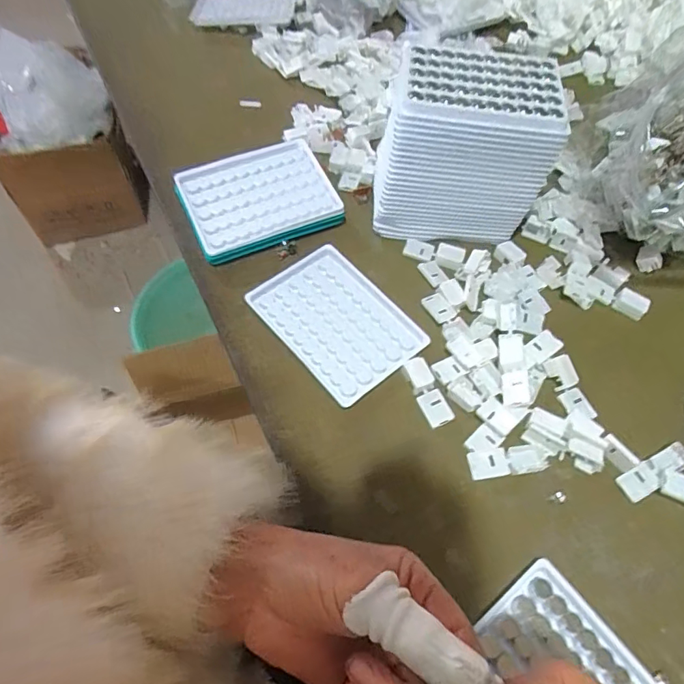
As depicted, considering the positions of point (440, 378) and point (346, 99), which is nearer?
point (440, 378)

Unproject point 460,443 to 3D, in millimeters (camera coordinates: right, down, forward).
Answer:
(87, 74, 355)

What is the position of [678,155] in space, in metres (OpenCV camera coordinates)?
(0.271, -0.150, 0.390)

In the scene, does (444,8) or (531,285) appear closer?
(531,285)

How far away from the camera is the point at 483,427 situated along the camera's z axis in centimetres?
35.9

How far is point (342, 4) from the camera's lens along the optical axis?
63.3 centimetres

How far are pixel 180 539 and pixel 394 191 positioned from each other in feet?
1.037

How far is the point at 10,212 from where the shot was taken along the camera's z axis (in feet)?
4.111

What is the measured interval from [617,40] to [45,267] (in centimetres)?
135.6

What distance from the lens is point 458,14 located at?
2.090 ft

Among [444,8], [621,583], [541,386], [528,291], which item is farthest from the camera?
[444,8]

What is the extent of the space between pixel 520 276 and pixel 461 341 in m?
0.098

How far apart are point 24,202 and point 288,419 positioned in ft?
3.989

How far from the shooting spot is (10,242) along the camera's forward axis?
130.2 centimetres

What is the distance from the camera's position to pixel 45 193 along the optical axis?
1.185 meters

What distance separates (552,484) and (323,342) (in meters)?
0.197

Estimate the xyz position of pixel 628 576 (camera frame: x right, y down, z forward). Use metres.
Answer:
(0.189, 0.154, 0.319)

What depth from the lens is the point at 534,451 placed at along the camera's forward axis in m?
0.350

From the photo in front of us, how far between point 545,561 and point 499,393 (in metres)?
0.117

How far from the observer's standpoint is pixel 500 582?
0.306 metres

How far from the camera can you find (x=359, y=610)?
8.35 inches

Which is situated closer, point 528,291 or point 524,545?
point 524,545

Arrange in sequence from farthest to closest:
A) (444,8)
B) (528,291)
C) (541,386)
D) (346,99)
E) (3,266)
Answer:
(3,266) → (444,8) → (346,99) → (528,291) → (541,386)
